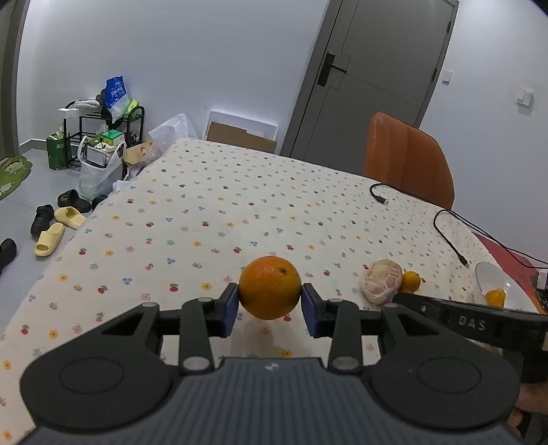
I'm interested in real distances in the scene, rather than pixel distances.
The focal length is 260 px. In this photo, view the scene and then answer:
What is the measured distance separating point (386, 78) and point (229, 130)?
1.098 m

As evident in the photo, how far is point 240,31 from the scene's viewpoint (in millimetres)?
1201

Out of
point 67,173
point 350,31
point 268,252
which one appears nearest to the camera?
point 268,252

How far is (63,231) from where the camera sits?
40.33 inches

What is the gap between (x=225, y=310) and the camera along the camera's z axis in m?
0.107

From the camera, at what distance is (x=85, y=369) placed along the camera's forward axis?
4.6cm

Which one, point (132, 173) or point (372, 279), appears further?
point (132, 173)

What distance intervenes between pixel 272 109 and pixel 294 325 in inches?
61.64

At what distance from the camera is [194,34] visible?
1.187 metres

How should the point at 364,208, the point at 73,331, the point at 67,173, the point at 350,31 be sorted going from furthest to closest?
the point at 67,173, the point at 350,31, the point at 364,208, the point at 73,331

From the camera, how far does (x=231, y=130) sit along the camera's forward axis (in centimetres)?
152.2

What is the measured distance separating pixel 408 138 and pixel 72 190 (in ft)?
5.574

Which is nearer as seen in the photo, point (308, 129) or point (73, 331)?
point (73, 331)

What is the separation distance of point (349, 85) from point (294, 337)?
1639mm

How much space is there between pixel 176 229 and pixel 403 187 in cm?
70.5

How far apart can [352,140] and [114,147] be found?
1.512 metres

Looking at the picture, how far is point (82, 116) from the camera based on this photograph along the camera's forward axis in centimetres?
126.6

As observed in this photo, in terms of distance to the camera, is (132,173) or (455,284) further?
(132,173)

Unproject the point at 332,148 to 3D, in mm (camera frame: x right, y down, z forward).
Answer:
(407, -547, 1631)

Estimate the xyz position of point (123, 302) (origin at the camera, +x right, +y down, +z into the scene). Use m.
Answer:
(-0.105, 0.052, 0.153)

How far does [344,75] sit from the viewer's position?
1351 mm

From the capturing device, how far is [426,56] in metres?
1.204

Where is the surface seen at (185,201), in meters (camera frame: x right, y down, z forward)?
(-0.096, -0.031, 0.273)
